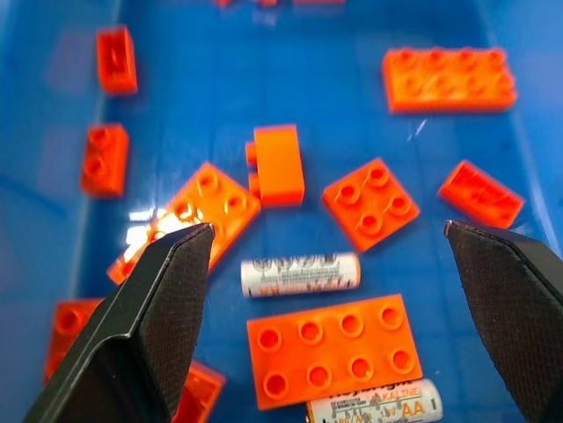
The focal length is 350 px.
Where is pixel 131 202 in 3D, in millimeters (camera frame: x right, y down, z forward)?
(-65, -4, 154)

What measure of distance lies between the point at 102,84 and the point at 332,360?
0.161 metres

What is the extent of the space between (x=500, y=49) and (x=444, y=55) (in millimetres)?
34

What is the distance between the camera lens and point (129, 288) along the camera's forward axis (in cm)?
6.5

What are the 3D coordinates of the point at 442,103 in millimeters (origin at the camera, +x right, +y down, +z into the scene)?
(82, -53, 171)

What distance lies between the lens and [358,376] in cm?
12.1

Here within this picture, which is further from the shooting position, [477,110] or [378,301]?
[477,110]

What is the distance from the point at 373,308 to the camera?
0.130m

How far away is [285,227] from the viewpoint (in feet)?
0.495

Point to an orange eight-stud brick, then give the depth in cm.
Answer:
(332, 350), 12.4 cm

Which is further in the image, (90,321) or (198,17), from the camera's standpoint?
(198,17)

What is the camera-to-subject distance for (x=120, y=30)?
17.7cm

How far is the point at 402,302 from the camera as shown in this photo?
13.2 cm

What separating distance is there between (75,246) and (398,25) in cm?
20.3

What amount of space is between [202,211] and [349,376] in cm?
8.4

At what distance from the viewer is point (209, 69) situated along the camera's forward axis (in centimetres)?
18.3

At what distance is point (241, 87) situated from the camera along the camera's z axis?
0.179 meters

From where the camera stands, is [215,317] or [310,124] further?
[310,124]
